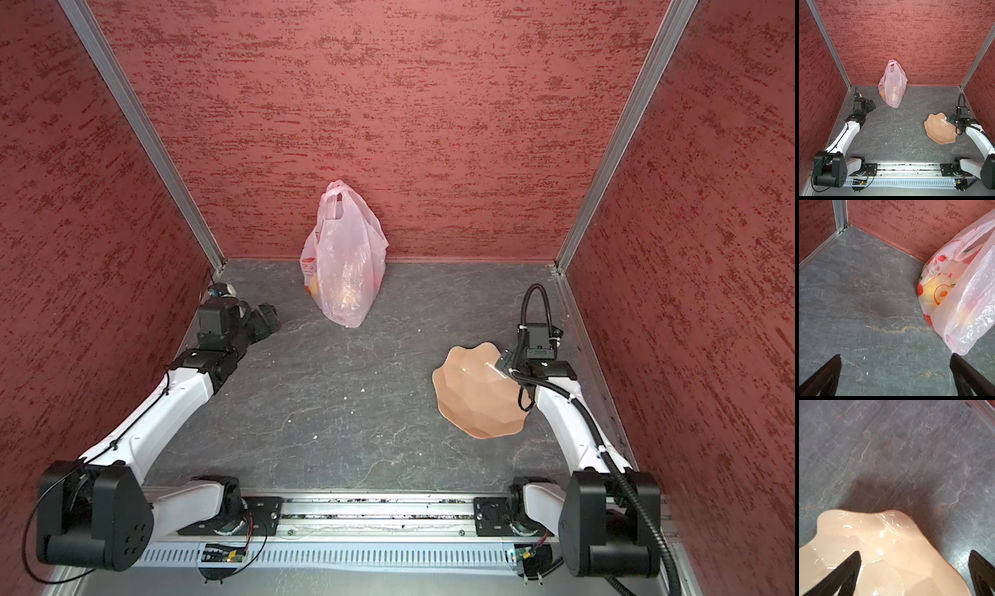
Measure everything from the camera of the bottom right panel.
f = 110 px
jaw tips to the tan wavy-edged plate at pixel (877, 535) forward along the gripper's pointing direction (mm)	75
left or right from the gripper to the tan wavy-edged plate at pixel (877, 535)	left
